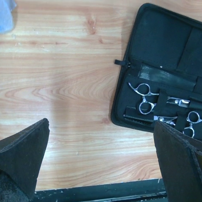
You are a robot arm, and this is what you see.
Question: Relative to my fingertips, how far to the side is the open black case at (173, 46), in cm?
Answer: Roughly 13.3 centimetres to the right for the open black case at (173, 46).

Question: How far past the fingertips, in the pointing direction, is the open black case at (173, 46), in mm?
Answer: About 215 millimetres, forward only.

